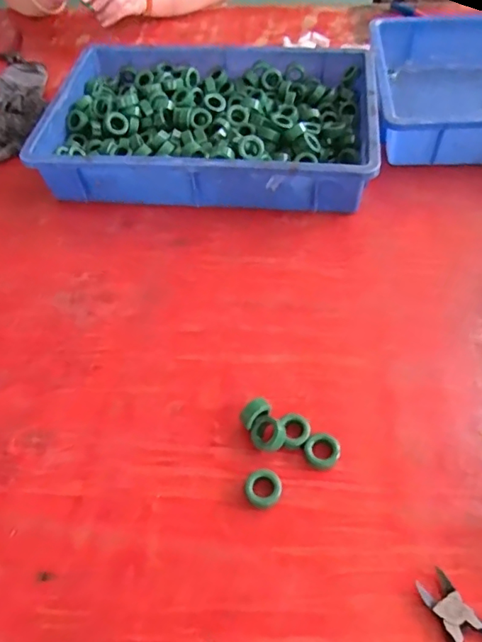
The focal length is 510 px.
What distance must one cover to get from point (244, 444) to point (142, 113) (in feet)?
1.60

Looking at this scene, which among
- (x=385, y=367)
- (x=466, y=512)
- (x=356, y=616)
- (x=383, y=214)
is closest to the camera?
(x=356, y=616)

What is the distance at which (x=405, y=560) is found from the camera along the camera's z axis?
40.2 centimetres

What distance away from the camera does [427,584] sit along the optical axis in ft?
1.28

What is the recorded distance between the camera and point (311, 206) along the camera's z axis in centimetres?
63.9

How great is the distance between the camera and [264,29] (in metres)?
0.96

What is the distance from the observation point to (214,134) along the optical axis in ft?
2.21

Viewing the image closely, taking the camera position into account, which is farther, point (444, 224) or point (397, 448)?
point (444, 224)

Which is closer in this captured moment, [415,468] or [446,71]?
[415,468]

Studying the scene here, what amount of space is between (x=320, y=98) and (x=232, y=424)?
19.90 inches

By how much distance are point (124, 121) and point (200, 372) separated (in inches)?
15.31

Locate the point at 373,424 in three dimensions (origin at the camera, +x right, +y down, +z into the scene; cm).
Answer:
(12.2, 9.5, 47.4)

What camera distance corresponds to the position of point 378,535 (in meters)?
0.41

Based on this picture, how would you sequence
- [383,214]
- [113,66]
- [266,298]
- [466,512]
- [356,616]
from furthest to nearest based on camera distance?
[113,66] → [383,214] → [266,298] → [466,512] → [356,616]

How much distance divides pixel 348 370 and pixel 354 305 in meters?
0.09

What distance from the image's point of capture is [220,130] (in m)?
0.68

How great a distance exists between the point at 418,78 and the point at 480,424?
0.61m

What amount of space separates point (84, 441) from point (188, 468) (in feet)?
0.34

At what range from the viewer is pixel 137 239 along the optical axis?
64.9 cm

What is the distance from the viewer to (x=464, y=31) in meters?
0.81

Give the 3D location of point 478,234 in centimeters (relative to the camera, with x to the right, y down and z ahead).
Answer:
(28.2, -10.3, 61.3)

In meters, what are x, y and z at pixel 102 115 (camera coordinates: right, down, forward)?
(-0.190, -0.282, 0.706)
